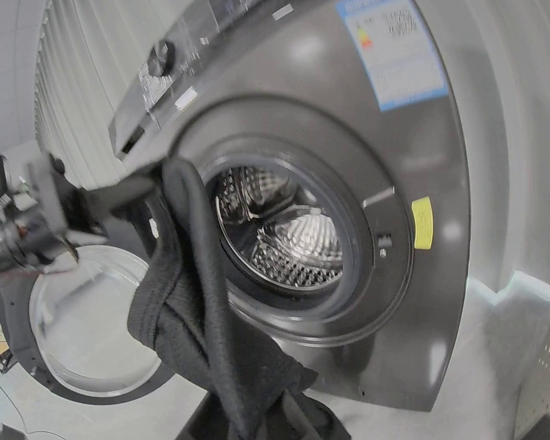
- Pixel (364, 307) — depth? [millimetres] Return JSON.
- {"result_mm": 306}
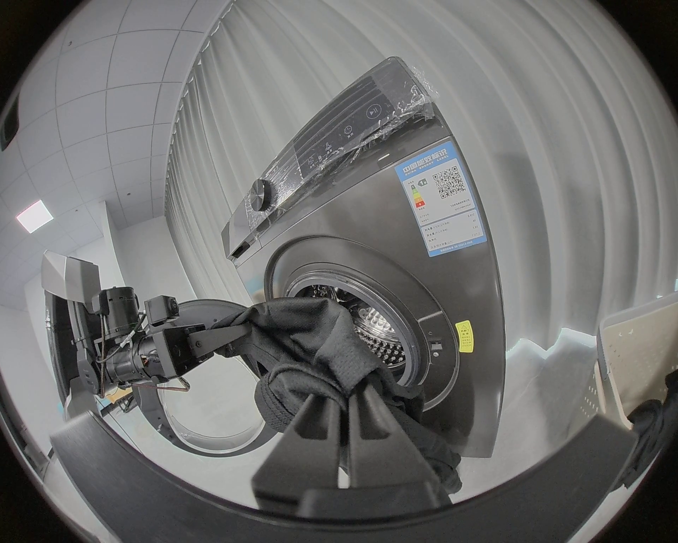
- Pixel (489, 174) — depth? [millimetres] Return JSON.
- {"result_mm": 138}
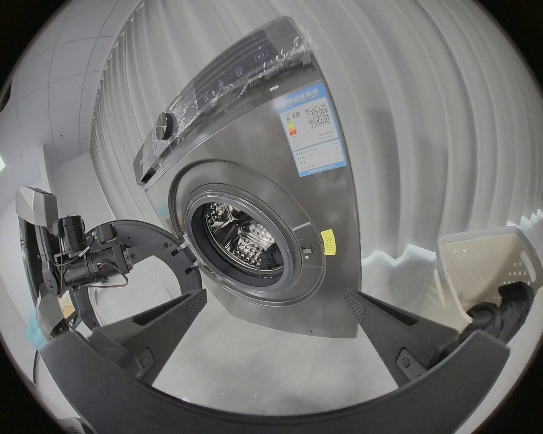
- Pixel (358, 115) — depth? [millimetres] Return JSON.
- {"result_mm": 439}
